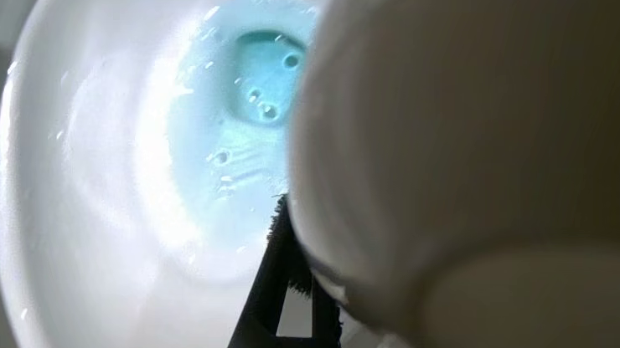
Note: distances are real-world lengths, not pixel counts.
The segment joining point (x=224, y=17) and point (x=40, y=250) has a length of 21.0 centimeters.
From where the picture was taken, point (x=118, y=50) is about 38.2 centimeters away.
Point (x=256, y=64) appears at a camera distance of 44.2 centimeters.
As the crow flies, point (x=256, y=64) to point (x=71, y=83) is 14.1 centimeters.
Depth-wise, point (x=224, y=17) exceeds point (x=40, y=250) by 5.9 centimeters.
